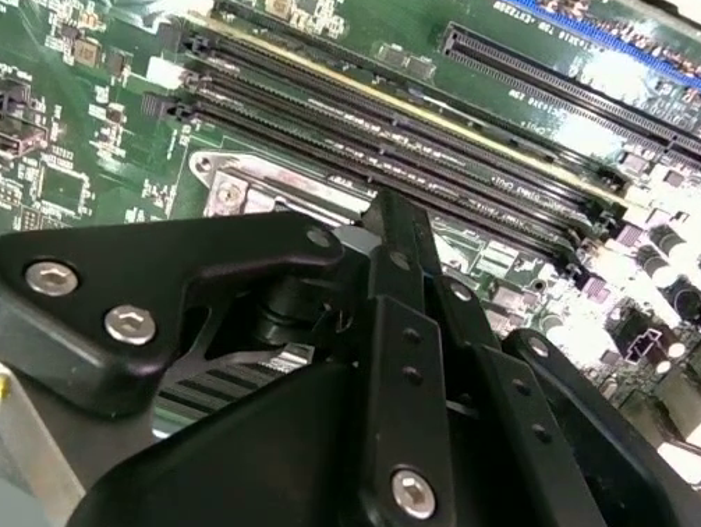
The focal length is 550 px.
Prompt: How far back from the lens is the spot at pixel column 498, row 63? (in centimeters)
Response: Approximately 16.0 centimeters.

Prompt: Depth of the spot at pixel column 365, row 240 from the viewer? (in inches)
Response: The spot at pixel column 365, row 240 sits about 5.2 inches away.

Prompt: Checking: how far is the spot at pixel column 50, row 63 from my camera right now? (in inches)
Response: I'd estimate 7.0 inches.

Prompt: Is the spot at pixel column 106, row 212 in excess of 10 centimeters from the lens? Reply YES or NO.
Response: YES

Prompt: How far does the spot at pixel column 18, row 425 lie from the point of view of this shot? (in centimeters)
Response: The spot at pixel column 18, row 425 sits about 7.3 centimeters away.

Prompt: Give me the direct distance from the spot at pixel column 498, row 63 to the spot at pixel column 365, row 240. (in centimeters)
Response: Estimated: 7.2 centimeters.

